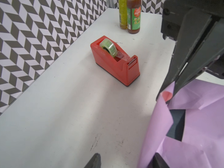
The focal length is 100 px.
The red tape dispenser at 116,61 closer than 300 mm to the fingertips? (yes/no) yes
